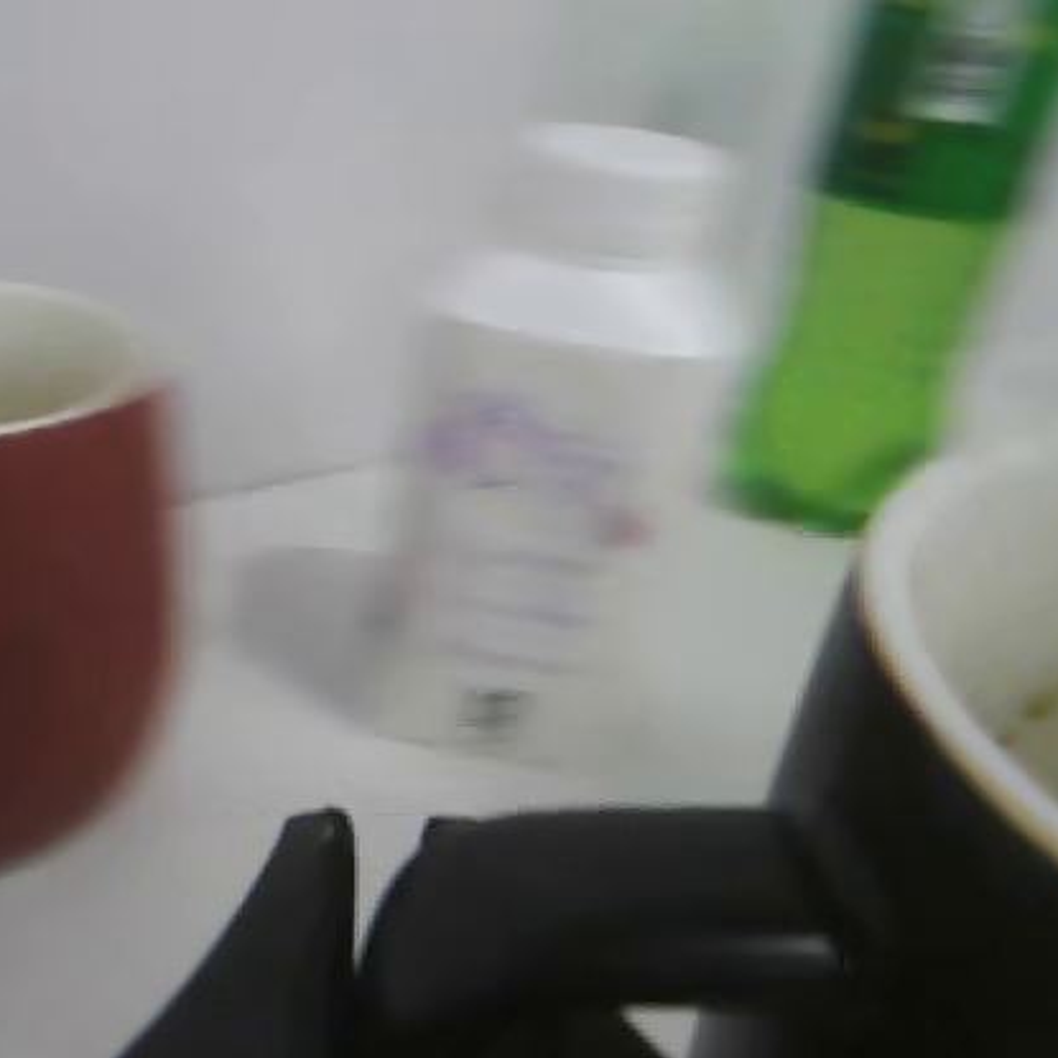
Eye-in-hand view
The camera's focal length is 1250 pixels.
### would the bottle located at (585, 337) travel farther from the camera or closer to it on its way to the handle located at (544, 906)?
Closer.

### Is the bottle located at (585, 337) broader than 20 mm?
Yep.

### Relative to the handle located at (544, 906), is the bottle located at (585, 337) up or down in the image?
Up.

